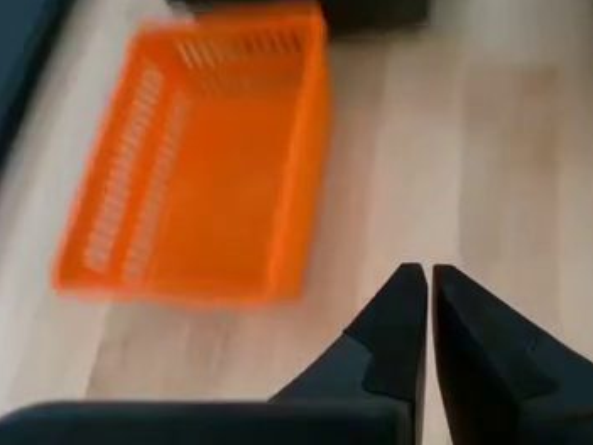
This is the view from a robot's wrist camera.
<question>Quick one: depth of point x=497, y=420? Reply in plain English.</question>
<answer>The estimated depth of point x=497, y=420 from the camera is 6.4 cm.</answer>
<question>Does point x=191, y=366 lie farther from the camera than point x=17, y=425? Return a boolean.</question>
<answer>True</answer>
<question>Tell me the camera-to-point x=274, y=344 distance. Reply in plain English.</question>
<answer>The range from the camera to point x=274, y=344 is 27.9 cm.</answer>
